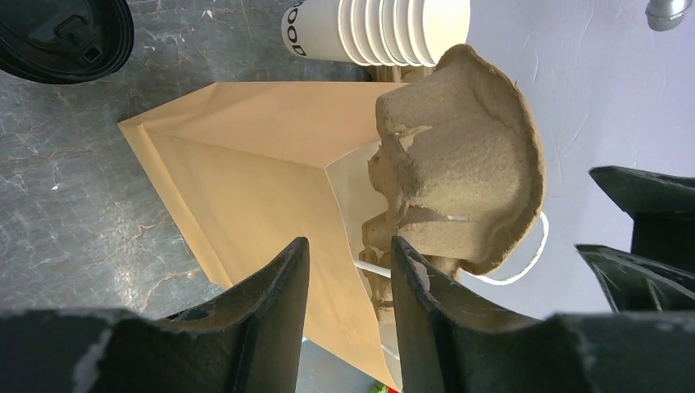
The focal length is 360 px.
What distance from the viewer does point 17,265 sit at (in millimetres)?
292

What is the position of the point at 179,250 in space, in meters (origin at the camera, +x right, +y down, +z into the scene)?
(-0.195, 0.060, 0.396)

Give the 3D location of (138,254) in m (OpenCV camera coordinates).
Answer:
(-0.222, 0.058, 0.364)

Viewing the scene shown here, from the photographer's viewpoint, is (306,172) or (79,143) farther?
(79,143)

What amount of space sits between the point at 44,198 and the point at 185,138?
0.17 meters

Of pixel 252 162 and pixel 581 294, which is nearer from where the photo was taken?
pixel 252 162

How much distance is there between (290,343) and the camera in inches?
3.96

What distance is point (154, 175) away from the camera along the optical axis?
33.5 cm

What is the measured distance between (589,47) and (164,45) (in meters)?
0.73

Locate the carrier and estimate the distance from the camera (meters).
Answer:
[468, 156], 0.135 meters

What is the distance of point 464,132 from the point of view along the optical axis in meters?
0.14

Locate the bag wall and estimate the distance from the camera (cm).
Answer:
(271, 164), 18.2 cm

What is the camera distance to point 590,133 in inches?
27.11

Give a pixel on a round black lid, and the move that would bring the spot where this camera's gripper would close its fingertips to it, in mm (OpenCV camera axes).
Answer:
[61,33], offset (-204, -134, 99)

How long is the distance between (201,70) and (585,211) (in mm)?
734

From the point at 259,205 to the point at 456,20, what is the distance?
10.37 inches

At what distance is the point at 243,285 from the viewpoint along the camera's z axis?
0.09 m

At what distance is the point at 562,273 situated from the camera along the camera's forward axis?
0.75 m

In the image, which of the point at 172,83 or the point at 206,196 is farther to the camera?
the point at 172,83

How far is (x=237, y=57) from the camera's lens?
0.40m
